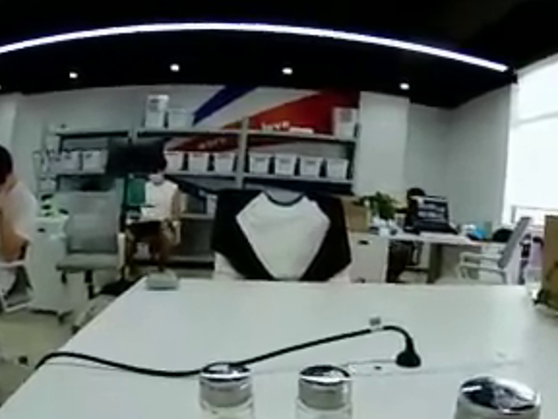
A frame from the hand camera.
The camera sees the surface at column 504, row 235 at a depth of 3.14 m.
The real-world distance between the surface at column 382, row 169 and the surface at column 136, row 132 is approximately 3.24 m.
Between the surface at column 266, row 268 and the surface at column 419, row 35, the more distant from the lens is the surface at column 419, row 35.
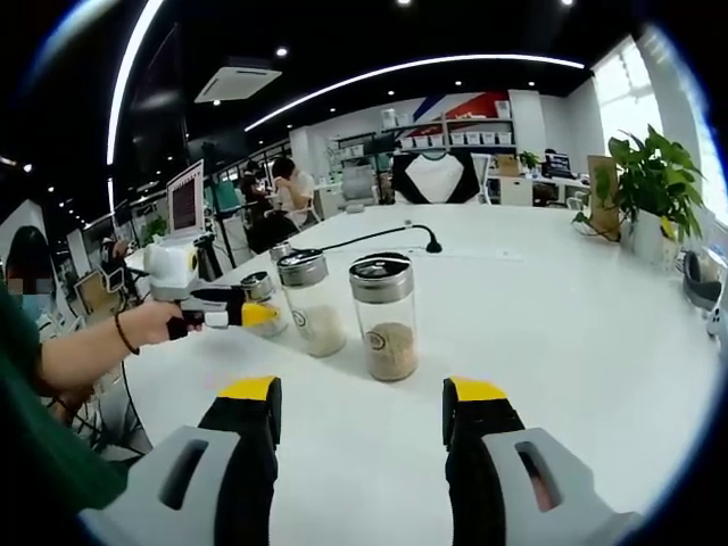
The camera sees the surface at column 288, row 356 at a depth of 0.29 m.
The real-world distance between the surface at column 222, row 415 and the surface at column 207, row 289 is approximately 0.29 m.
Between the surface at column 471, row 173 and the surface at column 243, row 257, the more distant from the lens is the surface at column 243, row 257.
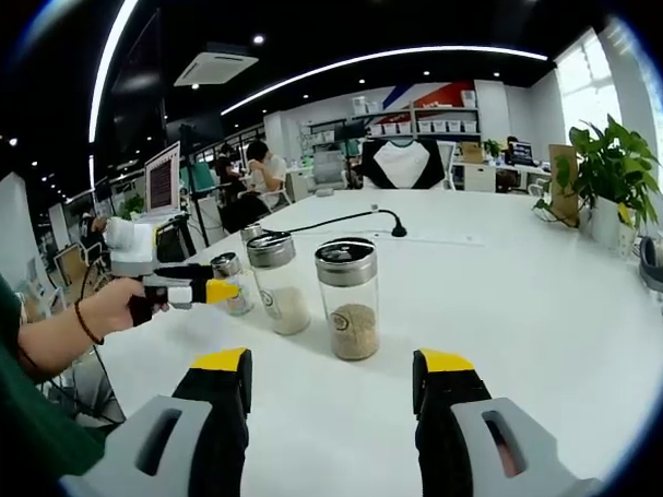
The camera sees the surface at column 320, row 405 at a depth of 0.18 m.
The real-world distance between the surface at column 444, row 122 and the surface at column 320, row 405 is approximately 5.06 m.
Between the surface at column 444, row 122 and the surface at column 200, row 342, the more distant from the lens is the surface at column 444, row 122.
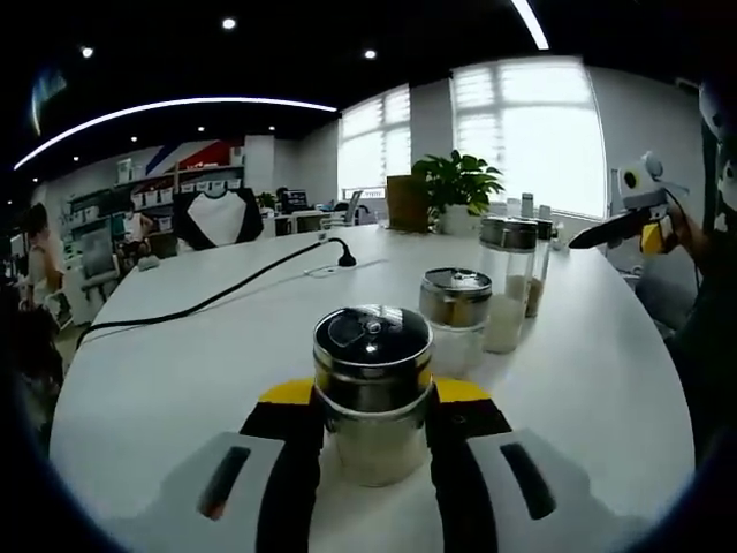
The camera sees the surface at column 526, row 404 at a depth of 0.13 m.
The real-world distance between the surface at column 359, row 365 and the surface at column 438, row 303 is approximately 0.07 m.
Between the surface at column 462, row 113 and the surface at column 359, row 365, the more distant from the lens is the surface at column 462, row 113.
